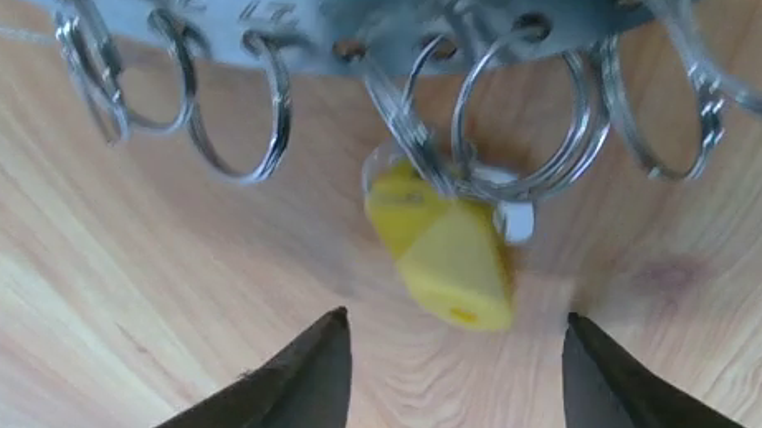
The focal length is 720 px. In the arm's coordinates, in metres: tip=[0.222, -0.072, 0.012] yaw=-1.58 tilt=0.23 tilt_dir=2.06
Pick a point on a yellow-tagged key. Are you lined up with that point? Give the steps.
Yellow-tagged key: pixel (445, 258)
Where the gripper would land: (457, 323)
Gap right in the picture ≈ -0.002 m
Gap up in the picture ≈ 0.026 m
Picture right, in the arm's axes = (cos(yaw), sin(yaw)) = (cos(-1.58), sin(-1.58)) = (-0.009, -1.000)
Picture up, in the arm's axes = (-sin(yaw), cos(yaw)) = (1.000, -0.009)
Move = gap right × picture right + gap up × picture up = -0.002 × (-0.009, -1.000) + 0.026 × (1.000, -0.009) = (0.026, 0.002) m
Target = tip + move = (0.222, -0.072) + (0.026, 0.002) = (0.248, -0.070) m
Length of the move = √(0.026² + 0.002²) = 0.026 m
Lined up (within 0.02 m)? 0.026 ≥ 0.02, so no
